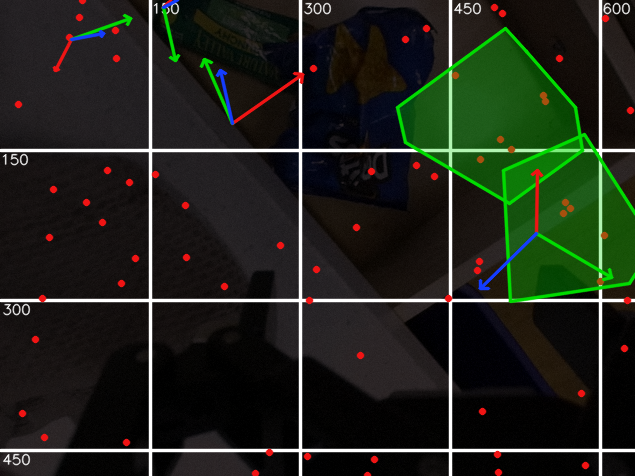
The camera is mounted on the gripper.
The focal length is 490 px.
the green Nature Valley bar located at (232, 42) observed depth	324 millimeters
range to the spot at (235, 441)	113 millimeters
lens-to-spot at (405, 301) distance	294 millimeters
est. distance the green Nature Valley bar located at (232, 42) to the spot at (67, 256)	197 millimeters
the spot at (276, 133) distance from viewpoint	359 millimeters
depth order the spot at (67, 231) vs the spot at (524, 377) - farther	The spot at (524, 377)
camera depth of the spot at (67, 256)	191 millimeters
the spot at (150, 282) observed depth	200 millimeters
